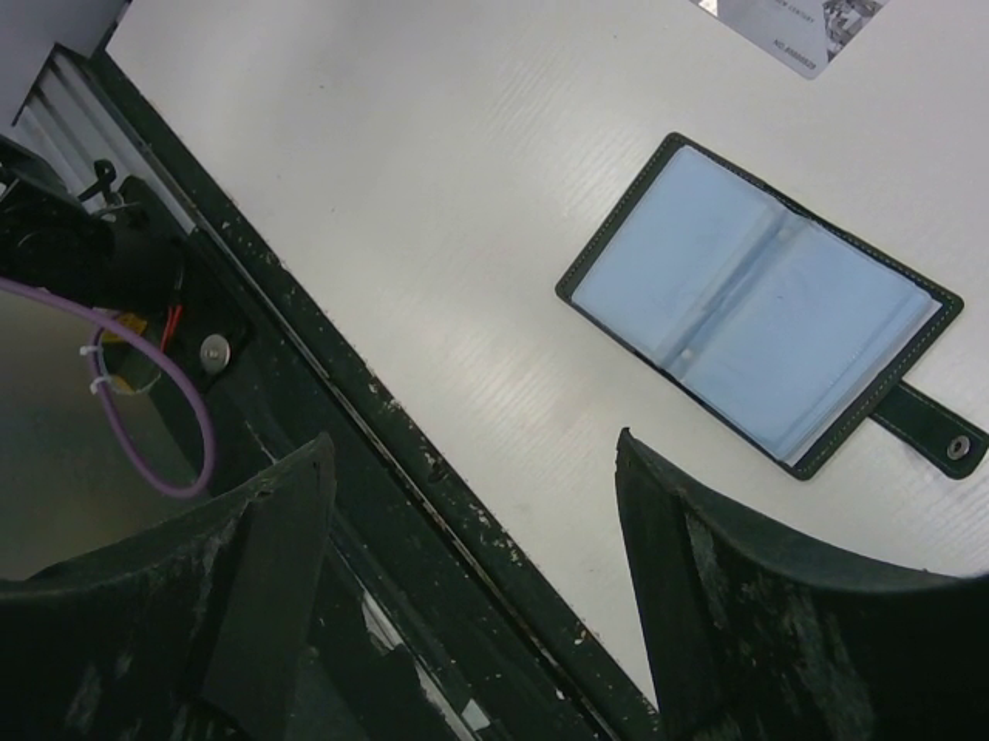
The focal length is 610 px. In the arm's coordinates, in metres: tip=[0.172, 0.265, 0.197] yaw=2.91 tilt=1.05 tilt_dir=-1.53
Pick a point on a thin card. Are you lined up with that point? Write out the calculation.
Thin card: pixel (805, 31)
Spot straight below the gripper: (637, 447)
Gap right in the picture ≈ 0.091 m
Gap up in the picture ≈ 0.201 m
Picture right, in the arm's axes = (cos(yaw), sin(yaw)) = (cos(2.91), sin(2.91)) = (-0.973, 0.230)
Picture up, in the arm's axes = (-sin(yaw), cos(yaw)) = (-0.230, -0.973)
Move = gap right × picture right + gap up × picture up = 0.091 × (-0.973, 0.230) + 0.201 × (-0.230, -0.973) = (-0.135, -0.175) m
Target = tip + move = (0.172, 0.265) + (-0.135, -0.175) = (0.037, 0.090) m
Distance to move = √((-0.135)² + (-0.175)²) = 0.221 m
Lined up (within 0.02 m)? 0.221 ≥ 0.02, so no
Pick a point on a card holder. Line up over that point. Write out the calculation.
Card holder: pixel (784, 323)
Spot straight below the gripper: (637, 447)
Gap right in the picture ≈ 0.073 m
Gap up in the picture ≈ 0.057 m
Picture right, in the arm's axes = (cos(yaw), sin(yaw)) = (cos(2.91), sin(2.91)) = (-0.973, 0.230)
Picture up, in the arm's axes = (-sin(yaw), cos(yaw)) = (-0.230, -0.973)
Move = gap right × picture right + gap up × picture up = 0.073 × (-0.973, 0.230) + 0.057 × (-0.230, -0.973) = (-0.084, -0.039) m
Target = tip + move = (0.172, 0.265) + (-0.084, -0.039) = (0.088, 0.226) m
Distance to move = √((-0.084)² + (-0.039)²) = 0.093 m
Lined up already (within 0.02 m)? 0.093 ≥ 0.02, so no
